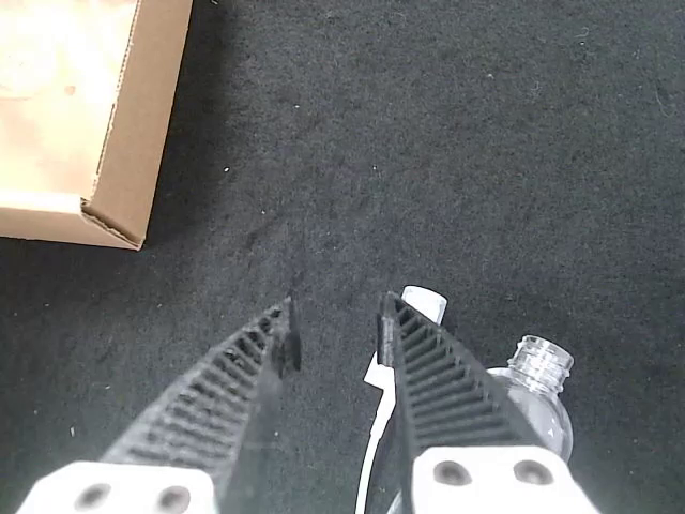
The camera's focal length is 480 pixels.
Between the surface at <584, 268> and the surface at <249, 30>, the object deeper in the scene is the surface at <249, 30>.
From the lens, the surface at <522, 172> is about 22.1 centimeters away.
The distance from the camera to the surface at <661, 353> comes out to 19.7 centimeters.
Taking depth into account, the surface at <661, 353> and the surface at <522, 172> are 9.4 centimeters apart.
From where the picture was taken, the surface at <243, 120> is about 23.6 centimeters away.
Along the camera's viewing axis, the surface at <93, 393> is 20.5 centimeters out.
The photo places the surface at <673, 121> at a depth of 22.3 centimeters.
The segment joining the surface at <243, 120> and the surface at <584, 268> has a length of 16.9 centimeters.
